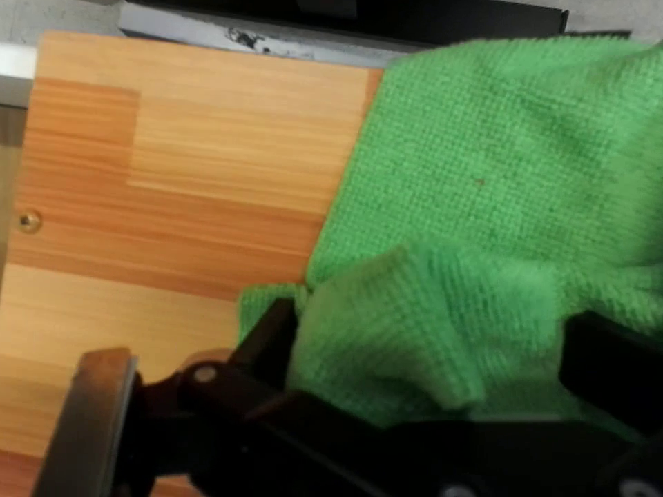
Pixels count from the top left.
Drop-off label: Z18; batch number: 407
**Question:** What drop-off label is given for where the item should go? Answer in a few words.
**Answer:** Drop-off label Z18

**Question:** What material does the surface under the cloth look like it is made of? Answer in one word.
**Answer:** Wood

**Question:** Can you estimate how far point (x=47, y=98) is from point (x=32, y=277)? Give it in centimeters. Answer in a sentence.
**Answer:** Taking depth into account, point (x=32, y=277) and point (x=47, y=98) are 5.9 cm apart.

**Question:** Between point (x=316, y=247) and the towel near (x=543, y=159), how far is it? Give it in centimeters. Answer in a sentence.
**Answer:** The vector from the towel near (x=543, y=159) to point (x=316, y=247) has a length of 7.1 cm.

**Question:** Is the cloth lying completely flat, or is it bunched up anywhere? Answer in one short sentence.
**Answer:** It is bunched up near the gripper.

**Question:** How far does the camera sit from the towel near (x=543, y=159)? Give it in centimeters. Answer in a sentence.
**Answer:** The camera sees the towel near (x=543, y=159) at a depth of 14.3 cm.

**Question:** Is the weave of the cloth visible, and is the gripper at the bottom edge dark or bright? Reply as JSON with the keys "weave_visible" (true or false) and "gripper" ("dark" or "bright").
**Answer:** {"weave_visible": true, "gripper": "dark"}

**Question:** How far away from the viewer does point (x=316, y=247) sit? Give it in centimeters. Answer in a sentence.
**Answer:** The z-distance from the camera to point (x=316, y=247) is 15.6 cm.

